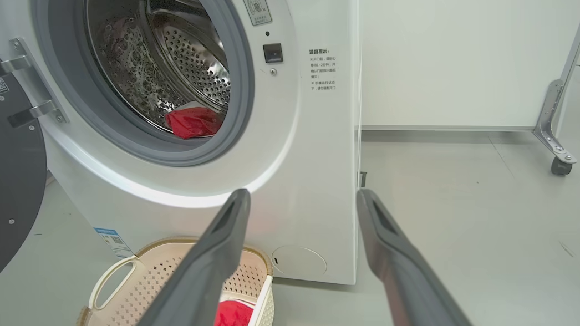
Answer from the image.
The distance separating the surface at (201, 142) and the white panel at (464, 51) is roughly 72.5 centimetres.
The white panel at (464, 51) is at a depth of 72.2 centimetres.
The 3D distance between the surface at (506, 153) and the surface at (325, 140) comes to 77.8 centimetres.
